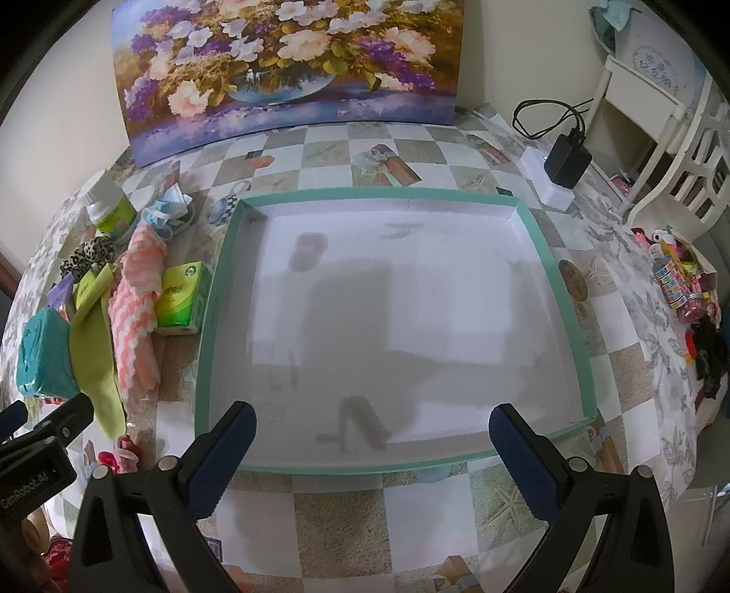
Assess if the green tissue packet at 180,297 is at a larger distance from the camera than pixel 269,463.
yep
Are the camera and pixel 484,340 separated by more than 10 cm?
yep
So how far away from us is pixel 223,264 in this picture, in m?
approx. 0.212 m
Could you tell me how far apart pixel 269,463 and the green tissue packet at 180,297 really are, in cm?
approx. 15.5 cm
